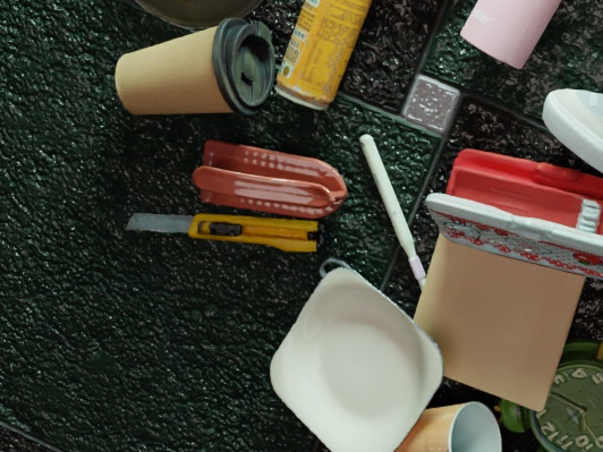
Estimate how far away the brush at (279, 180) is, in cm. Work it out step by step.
Edges: (195, 169), (346, 194)
Physical size across the line of sight ≈ 14.8 cm
Size in the image = sqrt((346 - 195)^2 + (194 - 169)^2) = 153 px
Focal length ≈ 1040 px
Distance from the camera = focal length * physical size / size in the image = 1040 * 14.8 / 153 = 100.6 cm
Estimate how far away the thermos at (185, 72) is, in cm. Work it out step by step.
Edges: (115, 68), (276, 68)
Physical size across the line of sight ≈ 15.3 cm
Size in the image = 276 - 115 = 161 px
Distance from the camera = focal length * physical size / size in the image = 1040 * 15.3 / 161 = 98.8 cm
